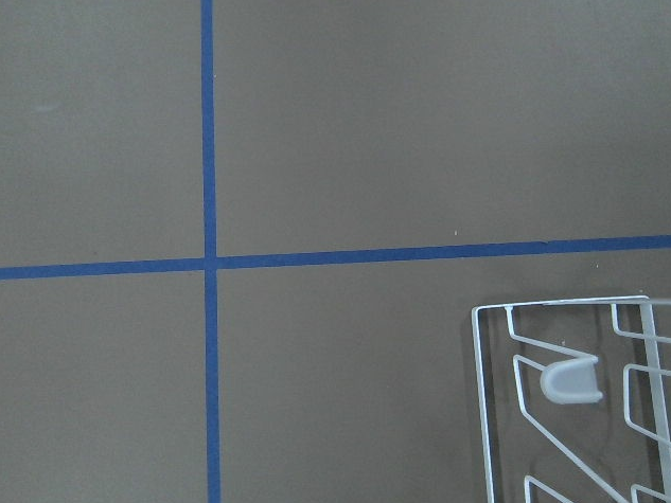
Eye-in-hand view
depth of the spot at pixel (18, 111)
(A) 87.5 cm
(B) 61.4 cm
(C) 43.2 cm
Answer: C
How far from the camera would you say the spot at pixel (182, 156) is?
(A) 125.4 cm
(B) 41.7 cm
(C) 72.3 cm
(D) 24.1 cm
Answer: B
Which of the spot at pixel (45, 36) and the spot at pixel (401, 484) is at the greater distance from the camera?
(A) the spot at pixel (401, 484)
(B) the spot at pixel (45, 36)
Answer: B
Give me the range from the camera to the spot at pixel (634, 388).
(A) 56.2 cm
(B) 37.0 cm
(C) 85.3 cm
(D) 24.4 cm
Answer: B
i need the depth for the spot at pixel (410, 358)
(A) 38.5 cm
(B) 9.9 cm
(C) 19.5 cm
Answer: A
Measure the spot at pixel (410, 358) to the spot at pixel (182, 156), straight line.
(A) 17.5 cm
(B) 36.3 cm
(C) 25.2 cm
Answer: C
